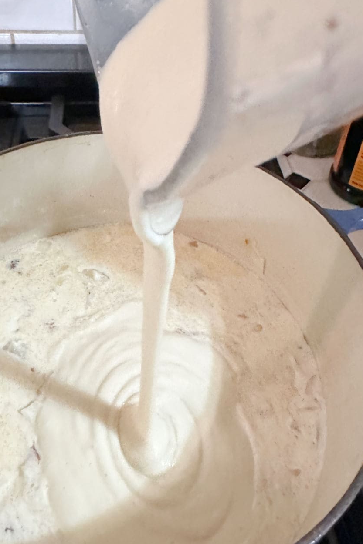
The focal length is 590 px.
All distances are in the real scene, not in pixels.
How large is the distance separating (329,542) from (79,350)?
305 millimetres

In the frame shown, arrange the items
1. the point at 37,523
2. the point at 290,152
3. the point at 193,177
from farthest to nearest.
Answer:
the point at 290,152 > the point at 37,523 > the point at 193,177

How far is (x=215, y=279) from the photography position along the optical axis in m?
0.72

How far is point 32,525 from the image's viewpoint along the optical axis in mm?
495

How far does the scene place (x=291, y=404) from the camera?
0.60 meters

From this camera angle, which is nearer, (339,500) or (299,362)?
(339,500)

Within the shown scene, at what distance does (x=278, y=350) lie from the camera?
65 centimetres

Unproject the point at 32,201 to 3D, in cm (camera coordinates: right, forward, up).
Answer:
(-17, 68, 8)

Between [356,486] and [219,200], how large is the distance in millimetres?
405

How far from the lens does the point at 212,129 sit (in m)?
0.26

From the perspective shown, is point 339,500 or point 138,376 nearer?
point 339,500

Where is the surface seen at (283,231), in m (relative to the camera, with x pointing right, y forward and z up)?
(0.11, 0.66, 0.04)

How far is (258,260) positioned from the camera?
72 cm

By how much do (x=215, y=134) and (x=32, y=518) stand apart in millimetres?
386

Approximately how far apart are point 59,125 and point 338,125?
484 mm

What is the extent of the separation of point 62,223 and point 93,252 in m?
0.05

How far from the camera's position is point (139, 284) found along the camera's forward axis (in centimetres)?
70

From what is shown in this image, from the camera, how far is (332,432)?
55 centimetres

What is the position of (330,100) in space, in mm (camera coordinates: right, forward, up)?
(68, 271, 78)

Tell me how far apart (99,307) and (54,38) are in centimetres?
38

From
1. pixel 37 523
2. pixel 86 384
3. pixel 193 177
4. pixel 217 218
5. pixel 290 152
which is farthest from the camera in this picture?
pixel 290 152

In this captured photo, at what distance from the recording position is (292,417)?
1.94ft

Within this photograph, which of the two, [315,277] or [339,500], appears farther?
[315,277]
